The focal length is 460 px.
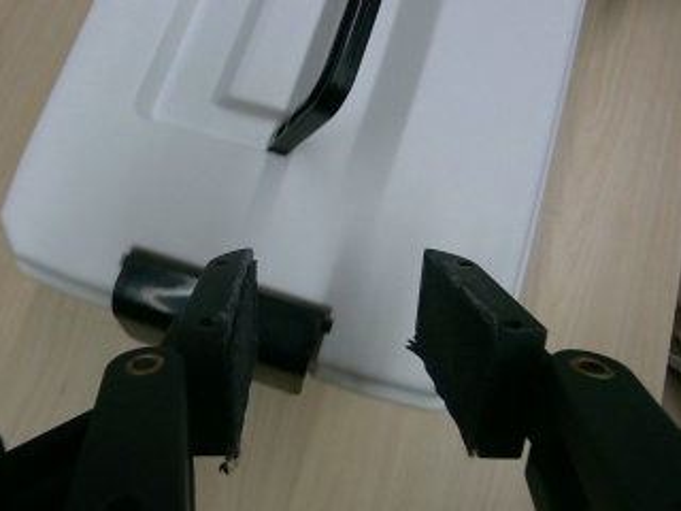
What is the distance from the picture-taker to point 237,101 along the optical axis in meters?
0.166

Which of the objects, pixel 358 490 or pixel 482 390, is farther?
pixel 358 490

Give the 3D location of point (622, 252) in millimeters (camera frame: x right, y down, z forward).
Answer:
(174, -2, 302)

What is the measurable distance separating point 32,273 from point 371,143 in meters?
0.128

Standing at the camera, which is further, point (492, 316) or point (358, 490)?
point (358, 490)

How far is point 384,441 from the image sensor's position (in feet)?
0.897

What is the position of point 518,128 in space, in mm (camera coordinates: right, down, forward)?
(61, -44, 165)

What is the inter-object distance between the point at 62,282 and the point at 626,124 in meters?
0.343

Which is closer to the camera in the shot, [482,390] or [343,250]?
[482,390]

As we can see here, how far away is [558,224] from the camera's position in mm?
304

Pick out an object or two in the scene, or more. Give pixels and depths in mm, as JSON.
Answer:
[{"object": "shut lid", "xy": [422, 137], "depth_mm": 163}]

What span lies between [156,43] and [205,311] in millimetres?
137

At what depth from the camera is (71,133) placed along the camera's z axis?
0.521 feet

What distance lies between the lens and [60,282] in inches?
6.04

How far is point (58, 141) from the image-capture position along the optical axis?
0.518ft

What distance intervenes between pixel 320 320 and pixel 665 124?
0.981 ft

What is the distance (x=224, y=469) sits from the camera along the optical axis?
25.8 centimetres

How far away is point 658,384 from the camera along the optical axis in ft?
0.936
